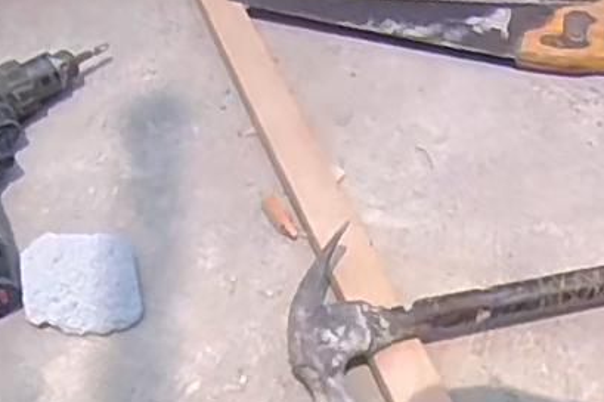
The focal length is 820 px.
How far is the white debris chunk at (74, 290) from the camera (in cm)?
55.5
